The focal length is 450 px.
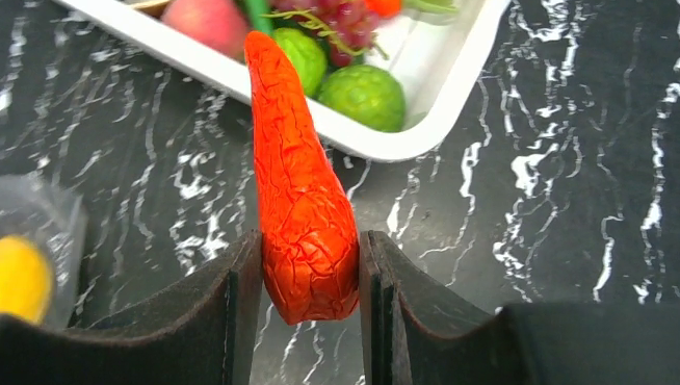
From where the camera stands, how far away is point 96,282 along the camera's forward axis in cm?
38.5

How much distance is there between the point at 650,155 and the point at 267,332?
390 millimetres

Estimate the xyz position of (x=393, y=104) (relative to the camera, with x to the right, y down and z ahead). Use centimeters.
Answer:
(4.2, -7.0, 35.6)

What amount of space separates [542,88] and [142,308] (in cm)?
43.0

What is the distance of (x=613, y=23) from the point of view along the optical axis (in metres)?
0.439

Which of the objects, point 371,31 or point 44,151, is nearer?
point 371,31

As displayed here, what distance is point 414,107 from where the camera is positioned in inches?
15.16

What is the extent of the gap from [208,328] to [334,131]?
0.197 meters

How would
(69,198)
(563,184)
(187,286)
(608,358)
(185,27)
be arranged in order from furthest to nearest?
(563,184) → (69,198) → (185,27) → (187,286) → (608,358)

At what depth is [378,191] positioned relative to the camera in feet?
1.335

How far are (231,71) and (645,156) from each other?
0.389 metres

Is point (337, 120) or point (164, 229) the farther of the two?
point (164, 229)

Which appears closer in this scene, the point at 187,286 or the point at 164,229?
the point at 187,286

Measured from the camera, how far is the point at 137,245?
391 millimetres

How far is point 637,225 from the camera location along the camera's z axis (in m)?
0.415

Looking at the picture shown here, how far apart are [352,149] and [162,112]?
0.224 m

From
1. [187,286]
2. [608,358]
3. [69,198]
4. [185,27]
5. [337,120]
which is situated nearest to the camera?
[608,358]

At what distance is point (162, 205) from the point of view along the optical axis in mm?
396

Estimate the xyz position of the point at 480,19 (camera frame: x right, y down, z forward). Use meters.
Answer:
(0.088, -0.108, 0.279)

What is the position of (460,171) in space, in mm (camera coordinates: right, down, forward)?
(110, -20, 413)

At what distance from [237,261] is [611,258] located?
1.338ft

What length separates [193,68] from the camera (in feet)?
0.872

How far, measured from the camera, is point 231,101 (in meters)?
0.410
